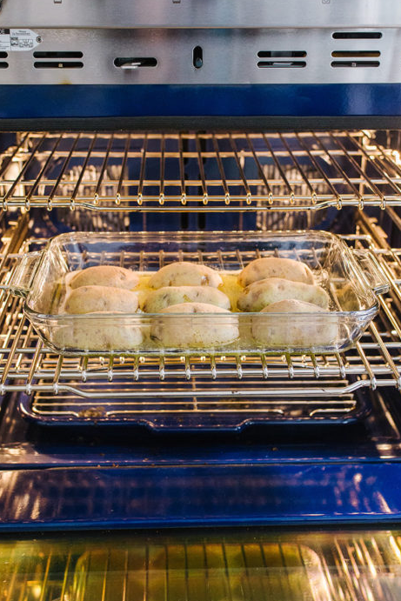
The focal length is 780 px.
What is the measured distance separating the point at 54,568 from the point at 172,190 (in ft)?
2.44

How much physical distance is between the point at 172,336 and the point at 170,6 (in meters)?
0.45

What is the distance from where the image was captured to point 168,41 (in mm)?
922

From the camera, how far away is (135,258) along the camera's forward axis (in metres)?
1.43

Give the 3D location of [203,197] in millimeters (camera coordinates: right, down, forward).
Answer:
(4, -145, 1092)

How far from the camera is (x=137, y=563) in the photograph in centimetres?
106

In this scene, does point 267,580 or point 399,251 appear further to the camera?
point 399,251

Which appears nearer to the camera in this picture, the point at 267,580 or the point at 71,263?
the point at 267,580

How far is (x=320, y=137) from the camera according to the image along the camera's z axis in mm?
1577

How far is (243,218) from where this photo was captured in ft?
5.39

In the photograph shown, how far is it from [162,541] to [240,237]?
1.85 ft

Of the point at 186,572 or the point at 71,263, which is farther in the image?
the point at 71,263

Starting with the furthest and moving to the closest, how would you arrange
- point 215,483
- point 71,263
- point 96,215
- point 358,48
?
point 96,215 → point 71,263 → point 215,483 → point 358,48

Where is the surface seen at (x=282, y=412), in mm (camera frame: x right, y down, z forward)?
(143, 196, 1365)

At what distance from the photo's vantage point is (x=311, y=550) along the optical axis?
3.53 feet

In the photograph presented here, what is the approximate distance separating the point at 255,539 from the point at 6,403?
1.79ft

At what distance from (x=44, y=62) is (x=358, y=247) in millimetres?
754

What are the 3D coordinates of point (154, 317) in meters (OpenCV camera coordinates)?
(-0.06, 0.02, 1.08)

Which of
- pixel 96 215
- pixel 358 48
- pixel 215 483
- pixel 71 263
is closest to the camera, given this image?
pixel 358 48

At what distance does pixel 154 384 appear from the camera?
1431mm

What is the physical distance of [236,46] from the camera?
93 cm

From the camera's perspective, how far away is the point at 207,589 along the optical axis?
1025 millimetres

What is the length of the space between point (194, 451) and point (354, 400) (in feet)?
1.13
